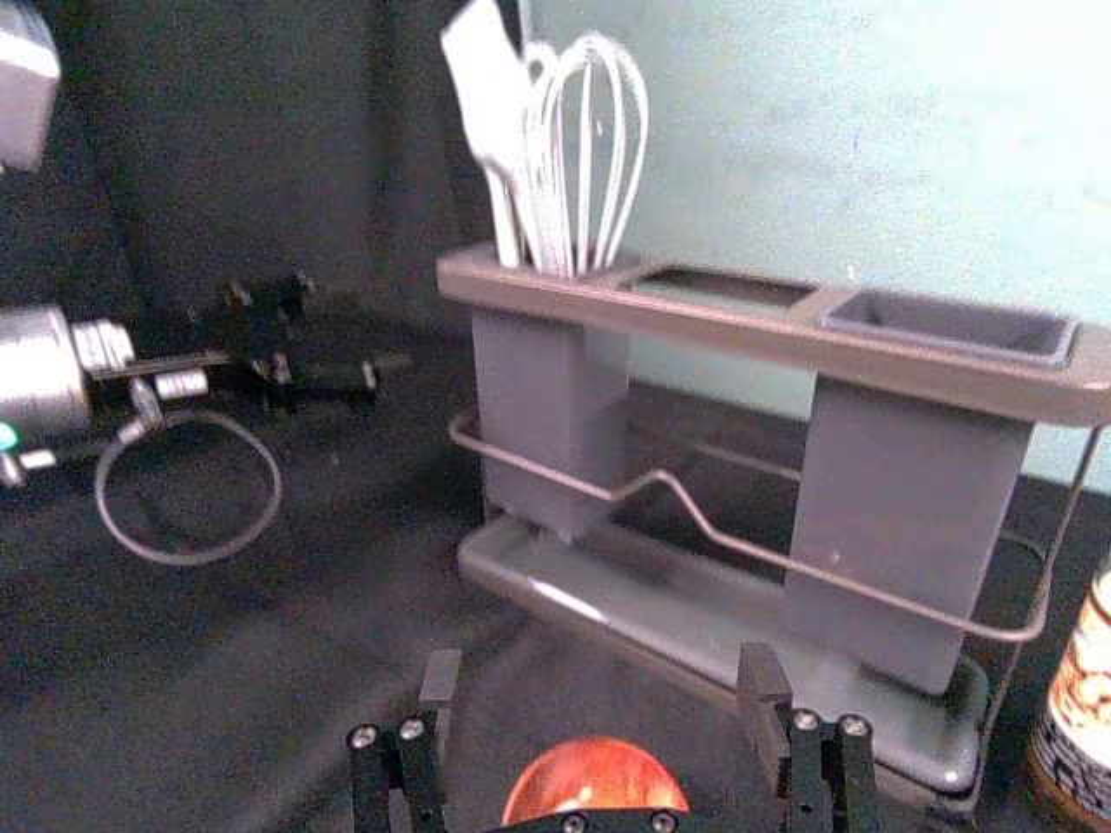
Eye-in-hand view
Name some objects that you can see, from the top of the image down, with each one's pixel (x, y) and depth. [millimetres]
white whisk: [554, 249], 279 mm
gray utensil holder: [547, 398], 288 mm
gray utensil holder: [901, 495], 209 mm
red ball: [585, 773], 217 mm

